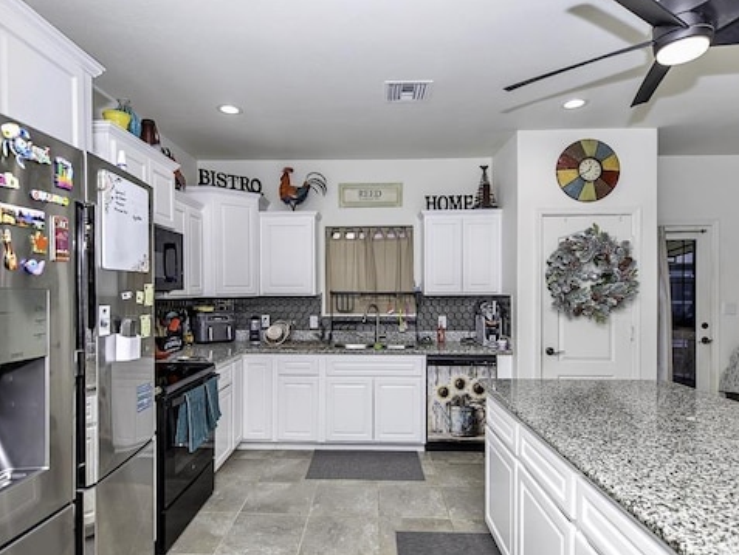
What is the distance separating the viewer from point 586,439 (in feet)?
5.28

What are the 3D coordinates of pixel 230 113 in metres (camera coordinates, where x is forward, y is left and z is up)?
(3.50, 1.05, 1.22)

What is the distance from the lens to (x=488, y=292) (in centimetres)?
440

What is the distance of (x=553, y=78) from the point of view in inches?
117

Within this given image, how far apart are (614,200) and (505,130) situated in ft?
3.50

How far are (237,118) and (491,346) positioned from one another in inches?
115

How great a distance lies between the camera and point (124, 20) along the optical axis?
2.26 meters

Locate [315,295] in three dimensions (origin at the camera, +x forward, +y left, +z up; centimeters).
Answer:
(467, 55, -19)

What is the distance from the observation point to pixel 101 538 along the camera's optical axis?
1464 mm

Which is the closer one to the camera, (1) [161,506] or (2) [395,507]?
(1) [161,506]

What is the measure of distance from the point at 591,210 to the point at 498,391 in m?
2.20

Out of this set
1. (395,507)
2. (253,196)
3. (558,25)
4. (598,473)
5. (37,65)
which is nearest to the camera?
(598,473)

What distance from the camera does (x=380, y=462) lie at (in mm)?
3813

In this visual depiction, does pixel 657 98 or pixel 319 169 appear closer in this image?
pixel 657 98

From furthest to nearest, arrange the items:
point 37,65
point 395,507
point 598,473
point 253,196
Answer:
point 253,196, point 395,507, point 37,65, point 598,473

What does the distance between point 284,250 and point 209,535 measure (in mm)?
2571

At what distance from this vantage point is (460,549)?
2.52 metres

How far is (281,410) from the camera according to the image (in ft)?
13.3

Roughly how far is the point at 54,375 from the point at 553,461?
1630 millimetres

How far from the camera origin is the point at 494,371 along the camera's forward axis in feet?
13.3

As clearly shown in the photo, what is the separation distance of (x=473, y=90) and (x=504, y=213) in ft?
4.90

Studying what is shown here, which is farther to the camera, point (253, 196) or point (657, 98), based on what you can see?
point (253, 196)

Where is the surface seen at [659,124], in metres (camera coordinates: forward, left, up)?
(3.80, -2.31, 1.21)
